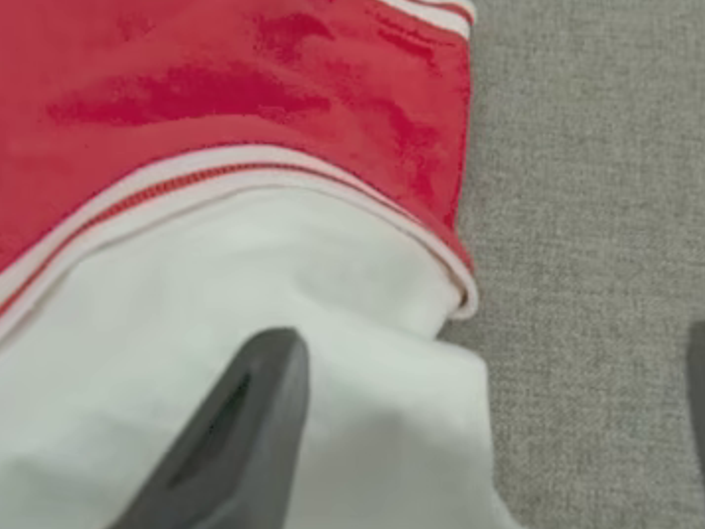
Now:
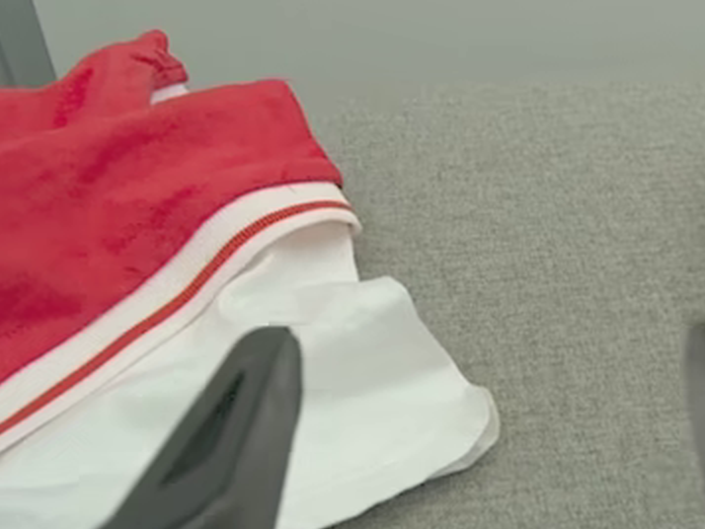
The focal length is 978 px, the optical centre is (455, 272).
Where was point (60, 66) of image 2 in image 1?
out of view
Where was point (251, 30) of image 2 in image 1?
out of view
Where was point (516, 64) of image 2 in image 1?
out of view
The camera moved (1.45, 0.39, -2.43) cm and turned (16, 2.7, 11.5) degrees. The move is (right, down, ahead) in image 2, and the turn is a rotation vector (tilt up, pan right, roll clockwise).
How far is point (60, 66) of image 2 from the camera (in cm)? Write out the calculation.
Same point in image 1: out of view, so can't triangulate
Estimated depth ≈ 68.7 cm
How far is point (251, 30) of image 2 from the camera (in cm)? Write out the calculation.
Same point in image 1: out of view, so can't triangulate
Estimated depth ≈ 68.1 cm
